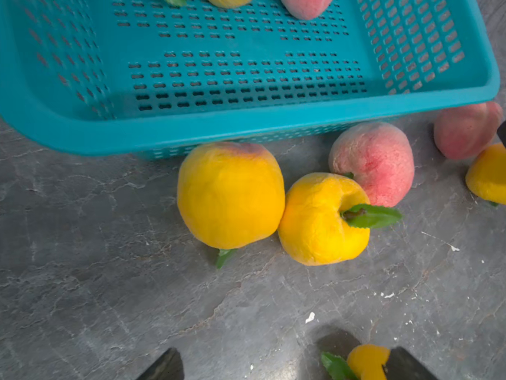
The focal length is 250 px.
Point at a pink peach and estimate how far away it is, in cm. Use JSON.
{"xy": [371, 152], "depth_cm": 20.9}
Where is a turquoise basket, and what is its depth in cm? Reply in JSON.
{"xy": [109, 73], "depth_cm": 19.7}
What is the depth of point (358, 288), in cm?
25.9
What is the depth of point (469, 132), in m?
0.295
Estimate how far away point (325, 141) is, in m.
0.271
